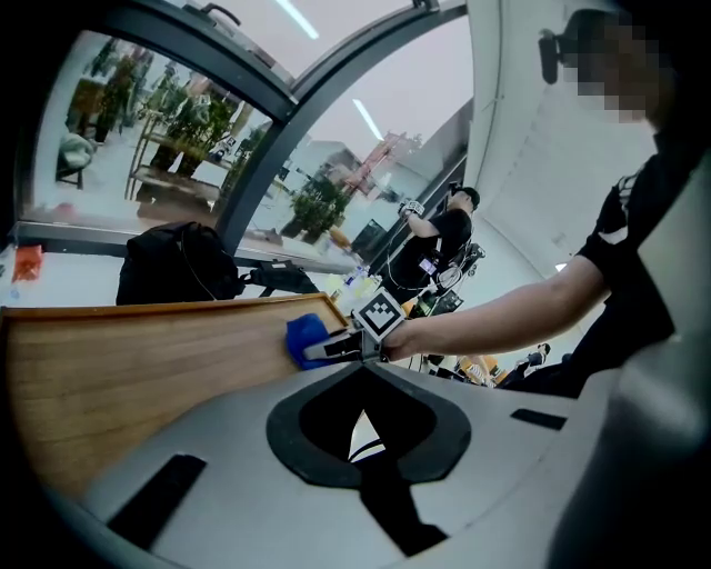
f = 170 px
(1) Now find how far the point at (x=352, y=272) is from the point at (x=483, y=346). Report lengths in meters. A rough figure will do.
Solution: Approx. 1.28 m
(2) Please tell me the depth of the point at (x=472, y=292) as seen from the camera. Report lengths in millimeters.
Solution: Approx. 3027 mm
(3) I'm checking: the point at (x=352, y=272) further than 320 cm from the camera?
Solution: No
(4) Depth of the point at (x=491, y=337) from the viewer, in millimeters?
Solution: Approx. 224 mm
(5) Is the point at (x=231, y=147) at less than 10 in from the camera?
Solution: No
